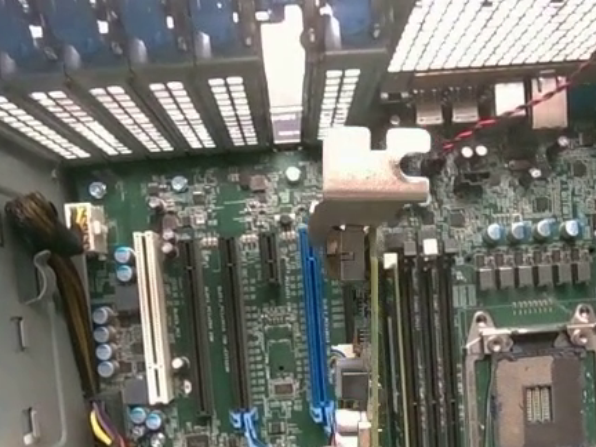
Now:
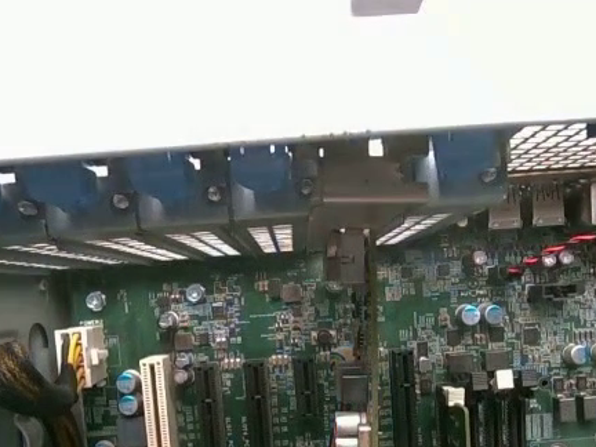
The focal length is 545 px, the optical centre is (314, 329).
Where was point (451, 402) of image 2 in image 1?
[387, 265]
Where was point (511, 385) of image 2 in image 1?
[435, 251]
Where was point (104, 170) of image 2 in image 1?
[105, 26]
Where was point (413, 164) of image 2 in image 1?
[322, 23]
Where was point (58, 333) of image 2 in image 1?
[67, 206]
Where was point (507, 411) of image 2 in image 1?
[437, 281]
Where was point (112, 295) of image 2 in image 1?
[111, 186]
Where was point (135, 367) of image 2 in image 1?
[130, 243]
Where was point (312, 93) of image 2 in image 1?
out of view
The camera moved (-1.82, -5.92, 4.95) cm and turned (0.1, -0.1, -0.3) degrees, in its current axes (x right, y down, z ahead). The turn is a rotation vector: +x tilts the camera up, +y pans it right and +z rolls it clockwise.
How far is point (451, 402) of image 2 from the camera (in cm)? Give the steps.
Match in image 1: (387, 265)
Lens distortion: small
With the camera's turn undone = (387, 265) rotated by (-0.1, 0.1, 0.3) degrees = (388, 266)
Shift in y = 266 - 402 = -136 px
Pixels from centre = 266 - 329 = -63 px
Depth = (focal length · move down - pixels from centre · move ahead) / shift = (545 · (-5.92) - (-63) · 4.95) / (-136) = (-3226.4 - (-311.85)) / (-136) = -2914.55 / (-136) = 21.4 cm
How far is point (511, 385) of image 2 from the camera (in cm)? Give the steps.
Match in image 1: (435, 251)
Lens distortion: small
With the camera's turn undone = (435, 251) rotated by (-0.1, 0.1, 0.3) degrees = (436, 253)
Shift in y = 253 - 385 = -132 px
Pixels from centre = 253 - 329 = -76 px
Depth = (focal length · move down - pixels from centre · move ahead) / shift = (545 · (-5.92) - (-76) · 4.95) / (-132) = (-3226.4 - (-376.2)) / (-132) = -2850.2 / (-132) = 21.6 cm
